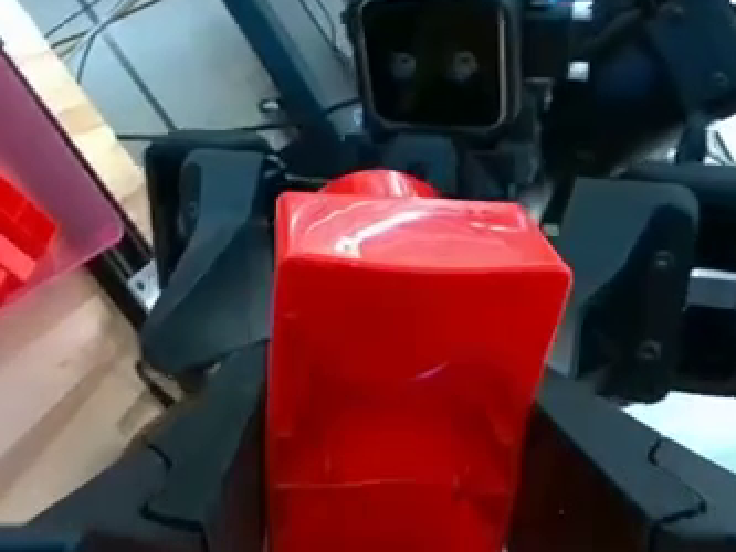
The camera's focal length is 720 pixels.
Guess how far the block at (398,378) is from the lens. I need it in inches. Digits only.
3.1

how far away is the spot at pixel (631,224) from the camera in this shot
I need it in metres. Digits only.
0.173

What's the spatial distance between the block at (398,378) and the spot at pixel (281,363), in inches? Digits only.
0.5

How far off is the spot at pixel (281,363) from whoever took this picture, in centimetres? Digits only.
7.8

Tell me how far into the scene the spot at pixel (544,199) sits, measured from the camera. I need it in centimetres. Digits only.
25.5

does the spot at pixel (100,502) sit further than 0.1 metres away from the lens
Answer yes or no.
No.

